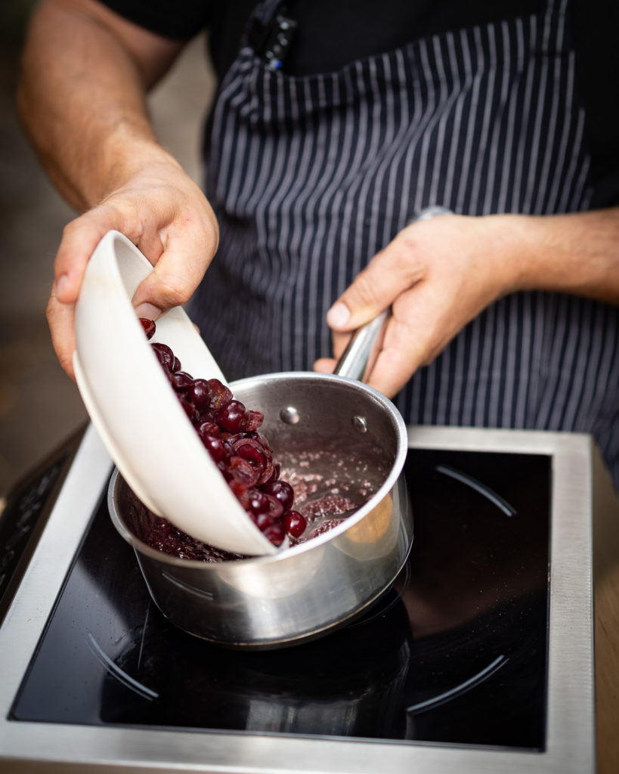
What's the z-distance of the surface at 596,32 from the camera? A rough figure will do. Write numbers in words.

eighty-seven centimetres

distance from camera to the surface at 372,323? A rough figure will do. Write numbers in words.

eighty-four centimetres

Let me know the depth of the white ceramic bowl at 153,402. A rough figure will do. Write numbers in words.

fifty-eight centimetres

